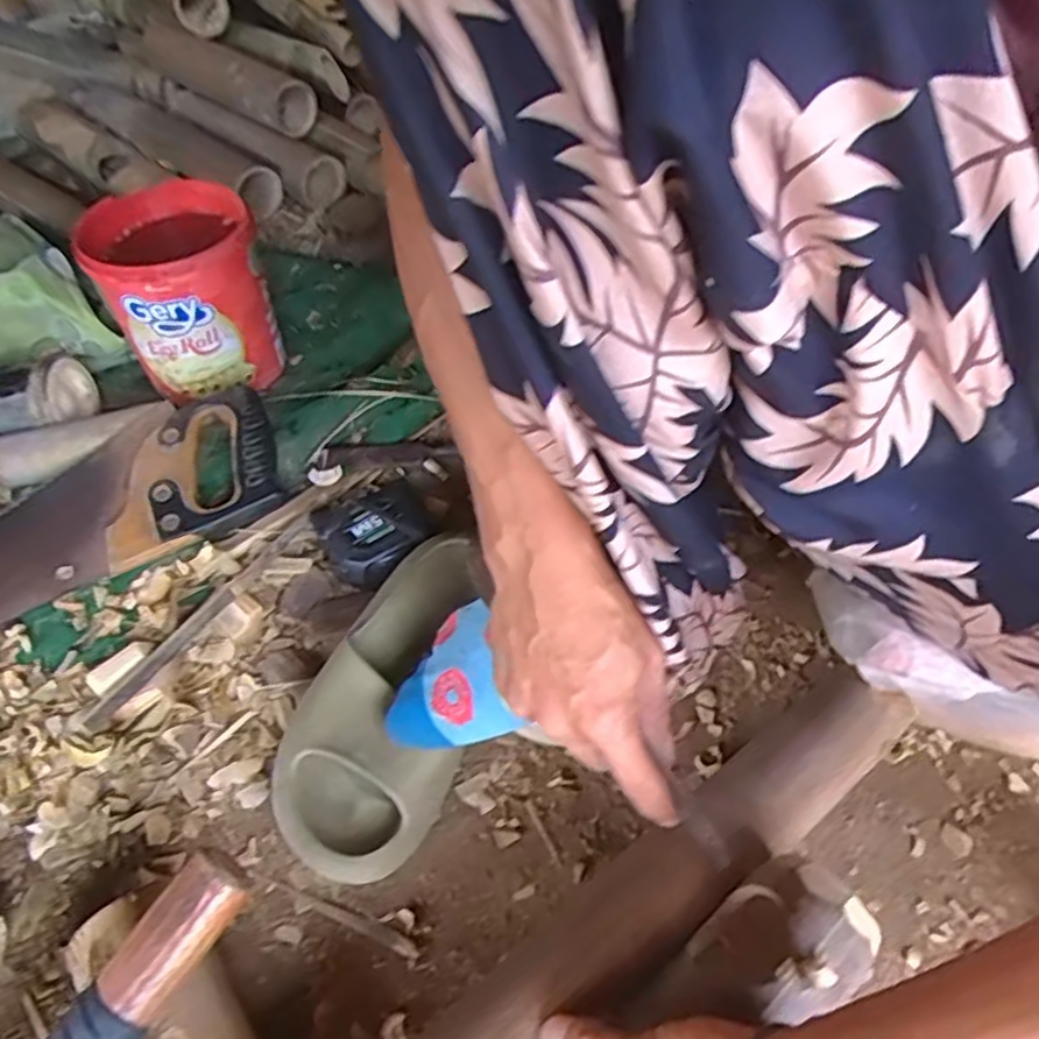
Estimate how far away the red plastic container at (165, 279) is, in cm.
68.9
